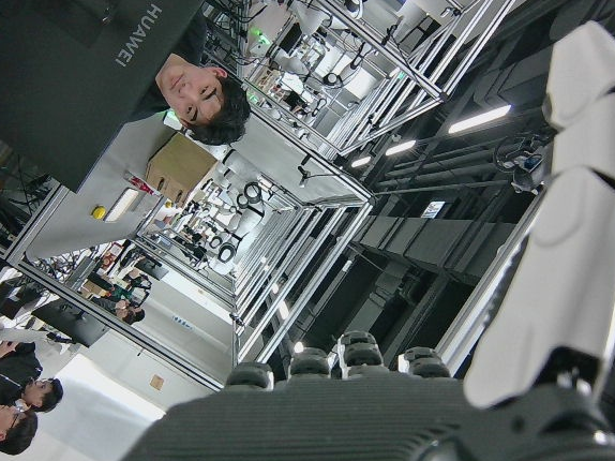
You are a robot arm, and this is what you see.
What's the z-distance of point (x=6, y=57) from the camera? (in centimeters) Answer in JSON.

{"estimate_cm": 79.7}

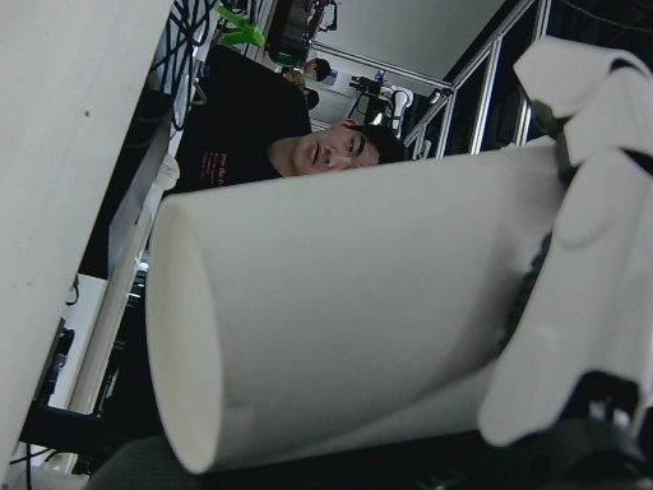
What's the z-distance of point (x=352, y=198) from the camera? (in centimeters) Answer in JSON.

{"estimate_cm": 12.8}

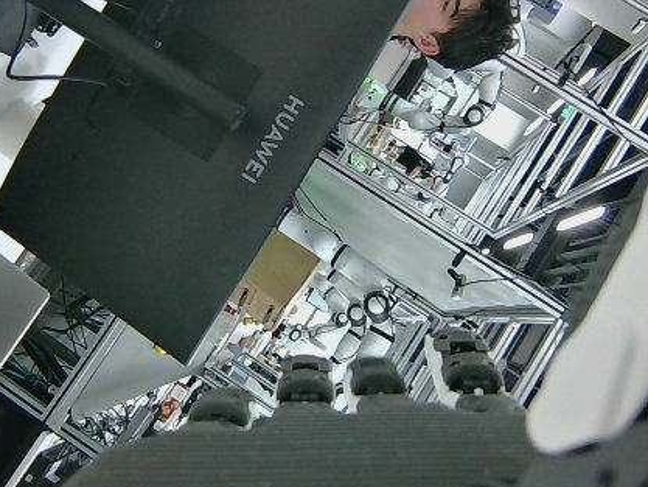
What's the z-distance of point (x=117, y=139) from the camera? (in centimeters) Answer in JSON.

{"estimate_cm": 83.3}

